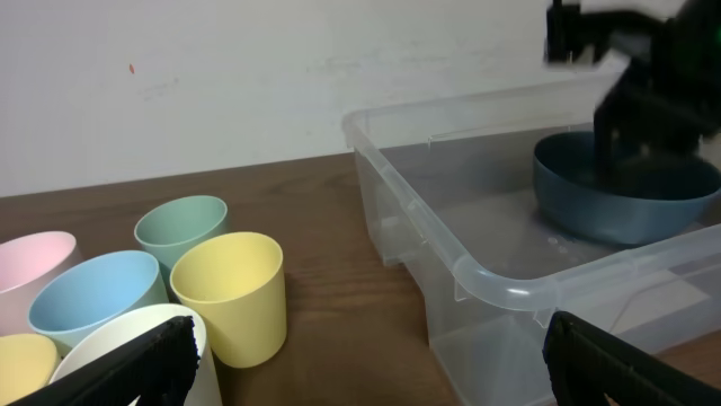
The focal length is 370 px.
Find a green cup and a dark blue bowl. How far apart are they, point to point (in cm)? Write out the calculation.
Green cup: at (188, 220), depth ≈ 34.4 cm
Dark blue bowl: at (634, 212), depth ≈ 31.3 cm
Difference across the image ≈ 40.0 cm
Depth difference = 34.4 − 31.3 = 3.1 cm
Distance = √(difference across the image² + depth difference²) = √(40.0² + 3.1²) = 40.1 cm
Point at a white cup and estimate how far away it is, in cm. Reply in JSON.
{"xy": [139, 320], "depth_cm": 22.5}
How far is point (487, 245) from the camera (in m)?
0.389
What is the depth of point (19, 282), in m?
0.290
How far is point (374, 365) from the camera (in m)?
0.275
